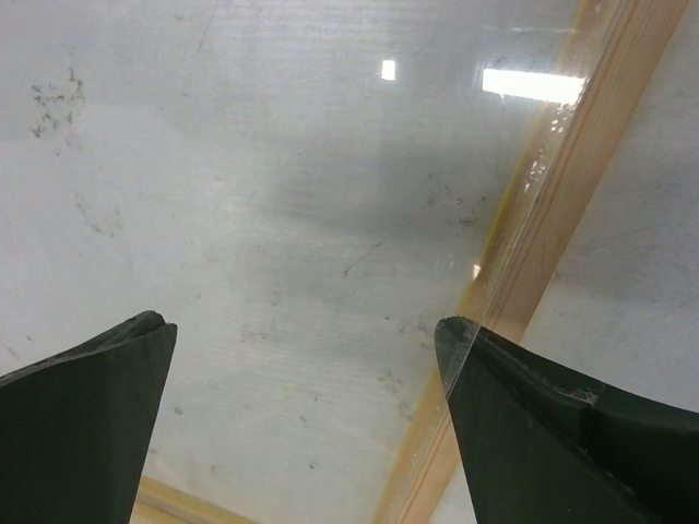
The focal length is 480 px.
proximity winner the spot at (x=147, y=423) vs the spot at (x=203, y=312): spot at (x=147, y=423)
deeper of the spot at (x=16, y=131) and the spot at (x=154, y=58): spot at (x=16, y=131)
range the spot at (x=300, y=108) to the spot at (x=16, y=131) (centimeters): 13.1
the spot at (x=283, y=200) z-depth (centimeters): 18.3
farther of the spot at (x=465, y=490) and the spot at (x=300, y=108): spot at (x=465, y=490)
